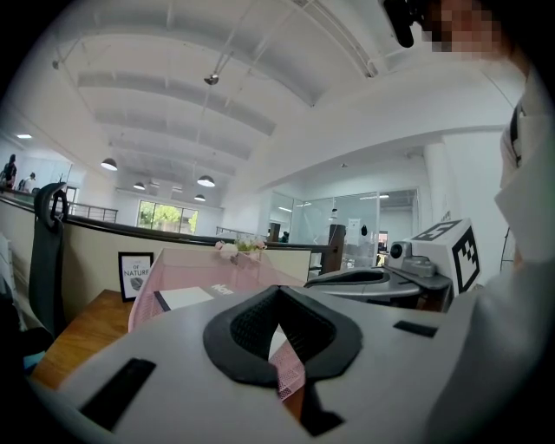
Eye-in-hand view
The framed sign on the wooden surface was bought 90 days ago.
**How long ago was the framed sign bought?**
90 days ago

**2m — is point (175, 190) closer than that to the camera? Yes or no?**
No

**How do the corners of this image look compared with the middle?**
Dark, with heavy vignetting

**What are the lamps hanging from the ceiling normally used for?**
They are used to light the room.

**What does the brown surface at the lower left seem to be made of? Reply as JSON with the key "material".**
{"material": "wood"}

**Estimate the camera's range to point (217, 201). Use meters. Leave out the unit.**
5.73

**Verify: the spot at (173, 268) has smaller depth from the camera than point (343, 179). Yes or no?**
Yes

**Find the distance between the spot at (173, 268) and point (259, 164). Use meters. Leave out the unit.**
3.69

